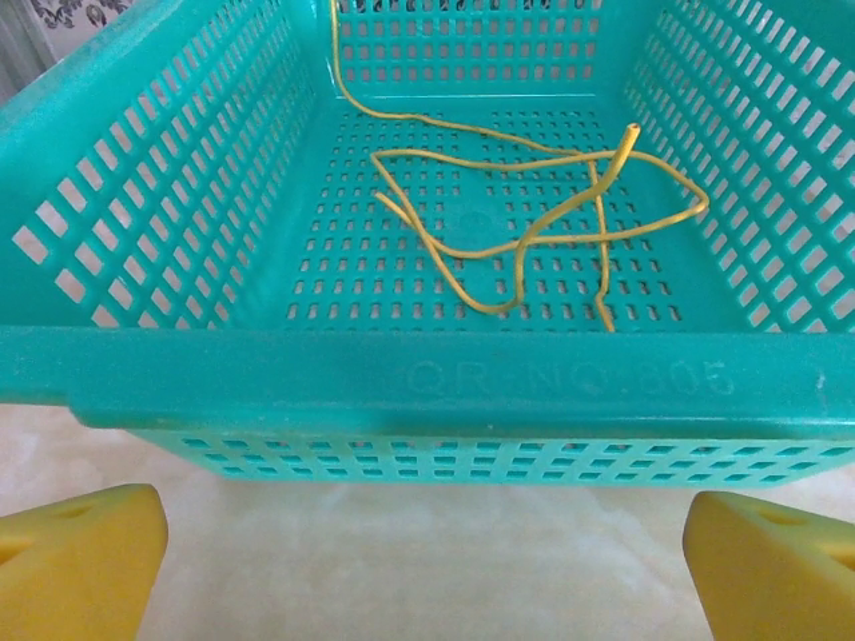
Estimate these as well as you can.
**What distance along the pointing axis separates the jaws from the teal basket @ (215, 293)? (Unit: cm) Answer in JSON.**
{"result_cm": 11.1}

**Determine the left-right offset of the teal basket from the fingertips. (Unit: cm) Answer in JSON. Use signs: + is left.**
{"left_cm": 7.7}

